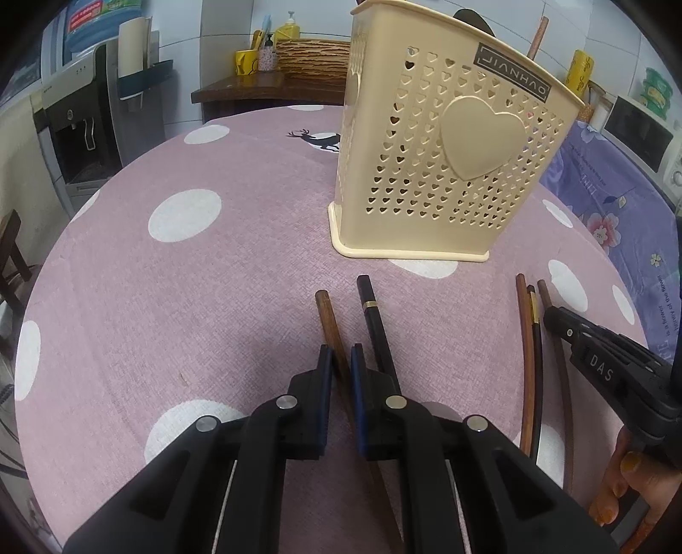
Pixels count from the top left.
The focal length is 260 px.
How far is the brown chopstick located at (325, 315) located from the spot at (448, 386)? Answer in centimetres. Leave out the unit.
7.9
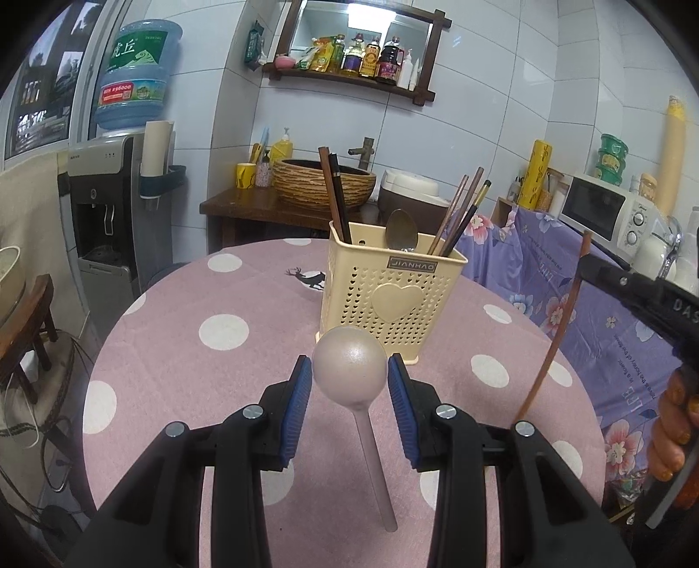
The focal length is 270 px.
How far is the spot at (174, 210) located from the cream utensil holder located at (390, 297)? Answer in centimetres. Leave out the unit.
95.2
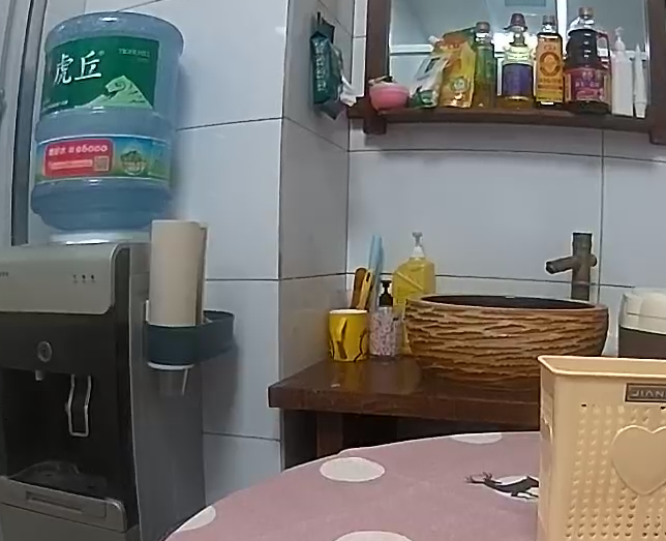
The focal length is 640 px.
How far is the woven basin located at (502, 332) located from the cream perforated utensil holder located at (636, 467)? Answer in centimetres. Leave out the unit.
63.6
